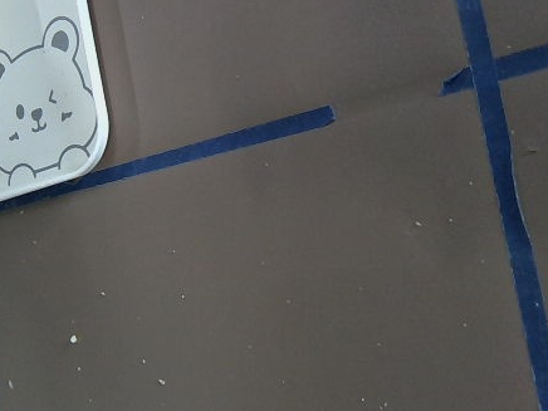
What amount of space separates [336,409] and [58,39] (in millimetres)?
292

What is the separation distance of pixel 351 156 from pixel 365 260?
5.2 cm

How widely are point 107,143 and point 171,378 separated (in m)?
0.153

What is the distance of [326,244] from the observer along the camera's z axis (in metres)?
0.300

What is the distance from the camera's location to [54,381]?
41.2 cm

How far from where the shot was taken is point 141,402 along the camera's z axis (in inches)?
14.63

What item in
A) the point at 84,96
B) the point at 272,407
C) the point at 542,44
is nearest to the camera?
the point at 542,44

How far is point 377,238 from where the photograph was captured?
0.941 ft

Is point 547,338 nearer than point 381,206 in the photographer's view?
Yes

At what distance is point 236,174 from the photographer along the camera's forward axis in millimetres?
324

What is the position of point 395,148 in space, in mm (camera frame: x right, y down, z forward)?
(57, -27, 279)

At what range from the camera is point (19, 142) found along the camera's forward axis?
16.21 inches

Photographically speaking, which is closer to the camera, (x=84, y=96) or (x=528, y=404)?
(x=528, y=404)

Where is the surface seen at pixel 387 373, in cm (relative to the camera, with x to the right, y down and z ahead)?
(5.5, 8.1, 29.0)

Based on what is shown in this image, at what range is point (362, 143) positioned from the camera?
0.286 metres

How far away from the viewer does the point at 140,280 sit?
14.37 inches

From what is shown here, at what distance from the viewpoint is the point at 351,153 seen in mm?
290

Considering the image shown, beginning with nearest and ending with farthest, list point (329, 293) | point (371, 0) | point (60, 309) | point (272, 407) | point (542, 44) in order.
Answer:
point (542, 44) < point (371, 0) < point (329, 293) < point (272, 407) < point (60, 309)

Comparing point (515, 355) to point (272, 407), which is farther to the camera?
point (272, 407)

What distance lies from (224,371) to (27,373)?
0.590 ft

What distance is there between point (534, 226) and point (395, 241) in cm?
6.1

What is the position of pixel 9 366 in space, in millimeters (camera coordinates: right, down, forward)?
(-201, 122, 437)

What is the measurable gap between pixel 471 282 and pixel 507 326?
0.075 ft
